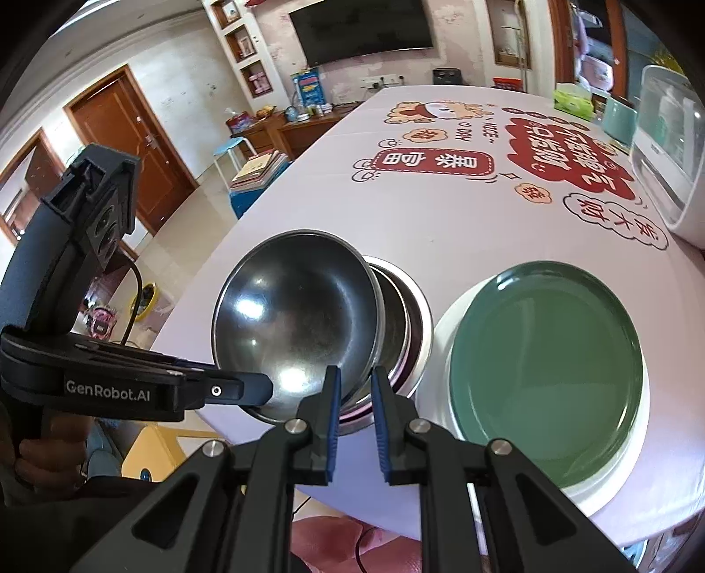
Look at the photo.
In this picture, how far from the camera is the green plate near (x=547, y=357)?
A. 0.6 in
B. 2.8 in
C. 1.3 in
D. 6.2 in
D. 6.2 in
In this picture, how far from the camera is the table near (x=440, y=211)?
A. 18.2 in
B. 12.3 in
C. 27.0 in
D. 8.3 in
B. 12.3 in
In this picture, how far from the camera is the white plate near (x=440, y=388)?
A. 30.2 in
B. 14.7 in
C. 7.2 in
C. 7.2 in
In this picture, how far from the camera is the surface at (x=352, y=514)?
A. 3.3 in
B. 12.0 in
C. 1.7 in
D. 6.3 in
D. 6.3 in
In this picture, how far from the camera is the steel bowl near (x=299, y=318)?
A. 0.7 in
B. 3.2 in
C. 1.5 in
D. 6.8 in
D. 6.8 in
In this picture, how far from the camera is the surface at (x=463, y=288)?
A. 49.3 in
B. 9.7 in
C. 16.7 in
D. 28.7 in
B. 9.7 in
